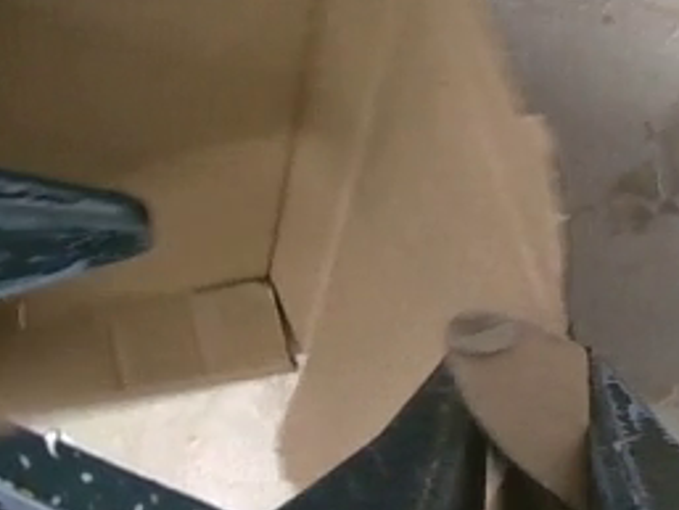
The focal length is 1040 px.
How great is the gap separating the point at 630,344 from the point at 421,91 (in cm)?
8.0

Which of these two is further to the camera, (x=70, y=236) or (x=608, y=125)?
(x=608, y=125)

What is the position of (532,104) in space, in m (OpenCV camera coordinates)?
(0.041, -0.032, 0.217)

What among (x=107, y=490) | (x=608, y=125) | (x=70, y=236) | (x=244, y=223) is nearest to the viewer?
(x=70, y=236)

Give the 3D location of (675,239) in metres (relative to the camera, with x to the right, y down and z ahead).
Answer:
(0.067, -0.003, 0.200)

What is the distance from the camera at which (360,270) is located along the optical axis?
0.20 m

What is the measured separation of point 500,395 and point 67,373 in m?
0.14

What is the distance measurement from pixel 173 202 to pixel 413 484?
0.14 meters

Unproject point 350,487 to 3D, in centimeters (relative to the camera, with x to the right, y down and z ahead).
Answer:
(0.1, 2.1, 9.6)

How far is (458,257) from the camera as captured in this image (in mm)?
157

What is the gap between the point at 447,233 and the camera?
0.16 metres

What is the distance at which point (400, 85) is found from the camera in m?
0.17

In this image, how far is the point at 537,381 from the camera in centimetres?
12.0

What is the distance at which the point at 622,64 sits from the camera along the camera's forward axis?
201 mm

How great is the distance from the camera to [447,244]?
0.16 meters

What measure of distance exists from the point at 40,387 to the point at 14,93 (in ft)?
0.23

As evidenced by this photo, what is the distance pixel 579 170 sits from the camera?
212 mm

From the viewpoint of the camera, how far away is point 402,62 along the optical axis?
171mm

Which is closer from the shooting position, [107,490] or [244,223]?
[244,223]

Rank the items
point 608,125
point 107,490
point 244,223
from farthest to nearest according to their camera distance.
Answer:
point 107,490
point 244,223
point 608,125

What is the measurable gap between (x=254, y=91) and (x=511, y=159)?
3.02 inches
